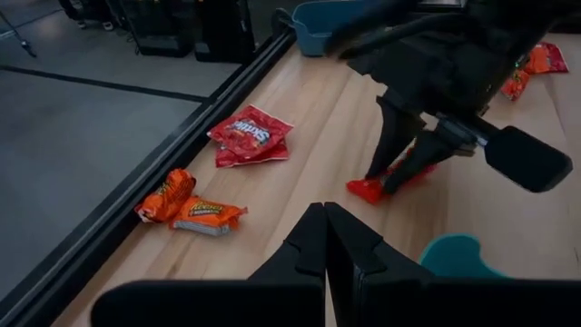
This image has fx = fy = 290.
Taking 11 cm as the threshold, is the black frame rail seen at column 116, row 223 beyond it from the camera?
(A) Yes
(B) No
(A) Yes
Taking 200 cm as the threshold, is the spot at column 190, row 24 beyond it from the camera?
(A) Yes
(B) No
(A) Yes
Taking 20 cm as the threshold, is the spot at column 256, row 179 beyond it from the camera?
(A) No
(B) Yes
(B) Yes
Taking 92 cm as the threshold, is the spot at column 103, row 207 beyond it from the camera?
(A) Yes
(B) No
(A) Yes
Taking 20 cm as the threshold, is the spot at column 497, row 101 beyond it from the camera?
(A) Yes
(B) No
(A) Yes
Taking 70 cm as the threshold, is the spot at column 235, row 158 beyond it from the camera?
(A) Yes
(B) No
(B) No
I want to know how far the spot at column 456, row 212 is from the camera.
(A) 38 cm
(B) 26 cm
(B) 26 cm
